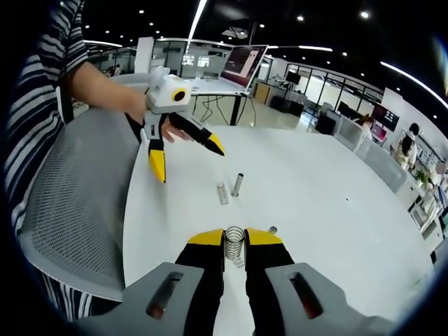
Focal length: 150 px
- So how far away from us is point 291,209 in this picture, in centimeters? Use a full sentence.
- Point 291,209 has a depth from the camera of 31 centimeters.
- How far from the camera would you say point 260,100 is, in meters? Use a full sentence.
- The camera is separated from point 260,100 by 4.74 meters.
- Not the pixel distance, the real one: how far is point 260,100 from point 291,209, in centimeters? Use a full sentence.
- The direct distance between point 260,100 and point 291,209 works out to 511 centimeters.
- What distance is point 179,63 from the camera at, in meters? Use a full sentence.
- In this image, the depth of point 179,63 is roughly 4.19 meters.
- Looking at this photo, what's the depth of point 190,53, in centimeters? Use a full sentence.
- The distance from the camera to point 190,53 is 413 centimeters.
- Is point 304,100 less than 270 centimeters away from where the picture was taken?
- No
